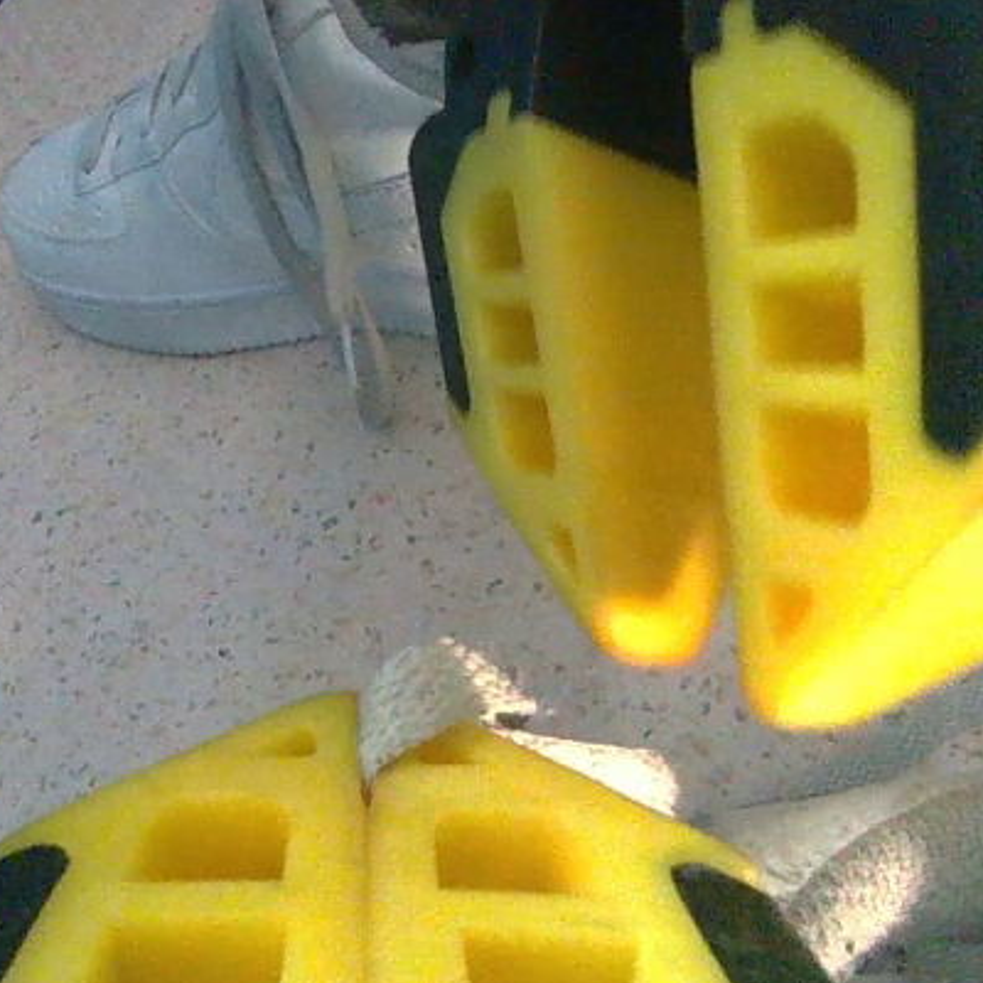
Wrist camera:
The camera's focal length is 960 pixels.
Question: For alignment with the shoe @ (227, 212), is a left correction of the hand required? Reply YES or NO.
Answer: YES

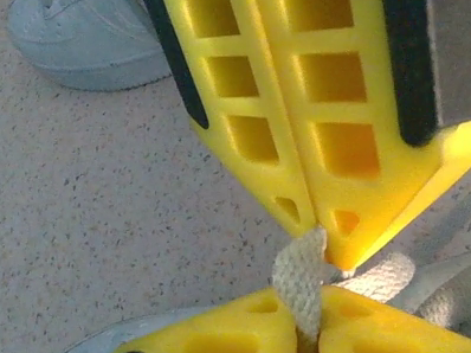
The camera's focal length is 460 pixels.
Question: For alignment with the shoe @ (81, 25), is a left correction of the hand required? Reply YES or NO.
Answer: YES

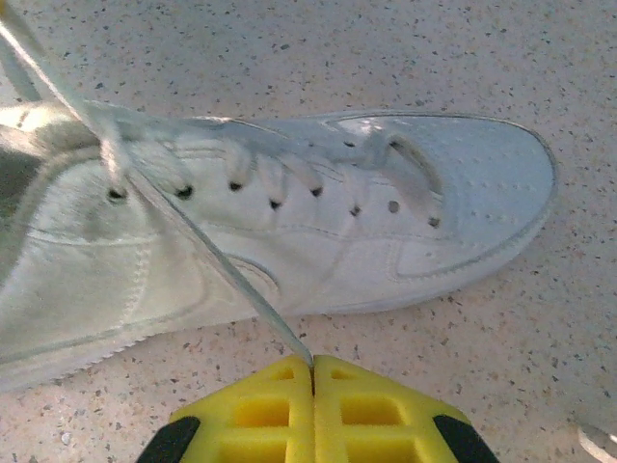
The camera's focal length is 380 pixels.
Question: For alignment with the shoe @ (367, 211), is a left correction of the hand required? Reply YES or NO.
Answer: NO

